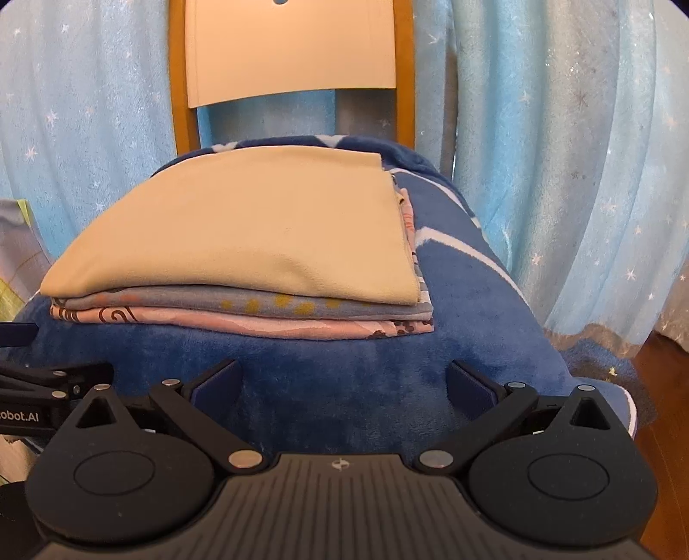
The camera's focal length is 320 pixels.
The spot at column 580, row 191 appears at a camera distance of 38.0 cm.
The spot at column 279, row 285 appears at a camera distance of 16.9 cm.
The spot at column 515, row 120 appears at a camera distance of 42.2 cm.
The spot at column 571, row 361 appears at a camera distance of 75.1 cm.
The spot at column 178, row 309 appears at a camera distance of 17.8 cm.
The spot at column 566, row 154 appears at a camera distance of 35.1 cm.
